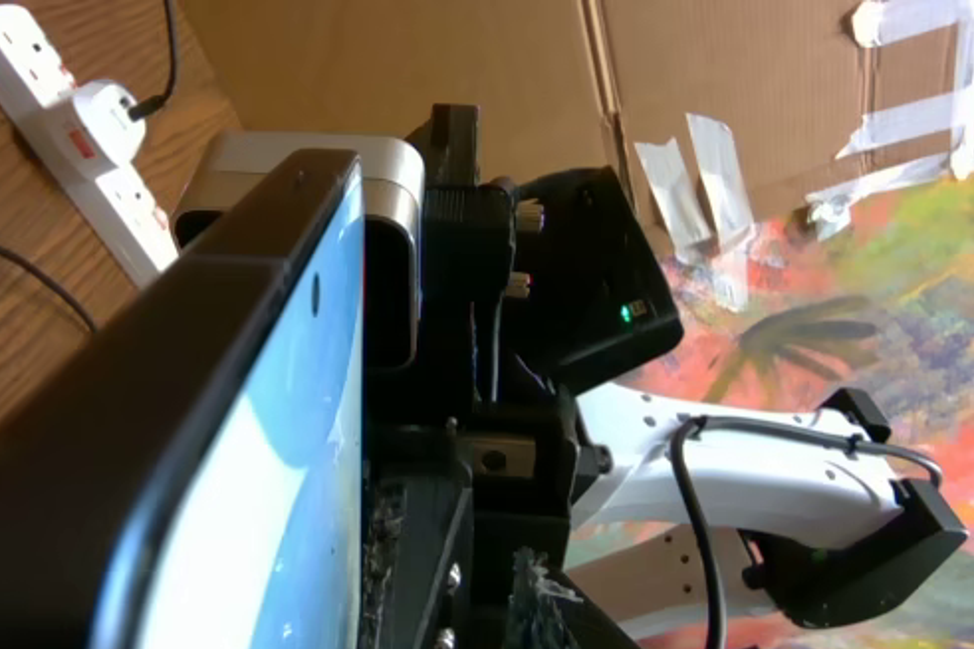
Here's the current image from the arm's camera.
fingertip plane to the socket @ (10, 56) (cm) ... 34.9
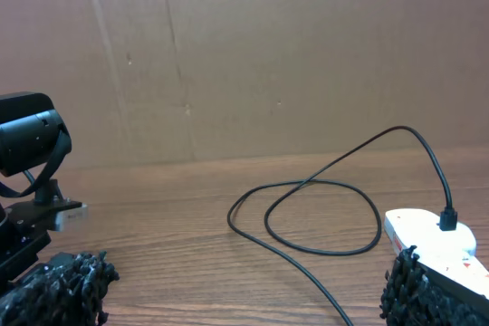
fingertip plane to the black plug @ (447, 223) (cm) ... 16.6
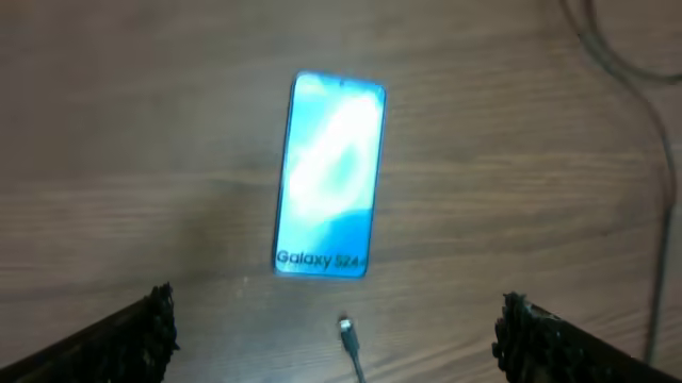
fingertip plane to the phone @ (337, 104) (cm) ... 20.0
